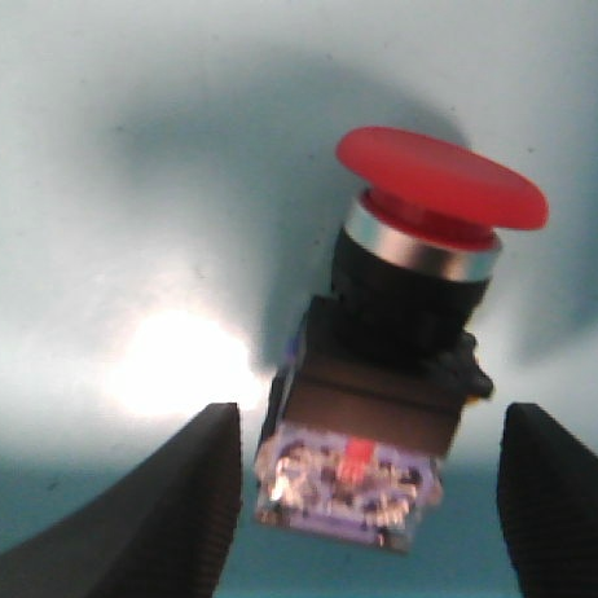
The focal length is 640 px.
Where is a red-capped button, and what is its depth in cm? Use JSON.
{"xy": [435, 175], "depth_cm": 10.8}
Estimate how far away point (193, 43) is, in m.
0.132
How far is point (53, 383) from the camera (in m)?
0.157
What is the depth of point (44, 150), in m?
0.138
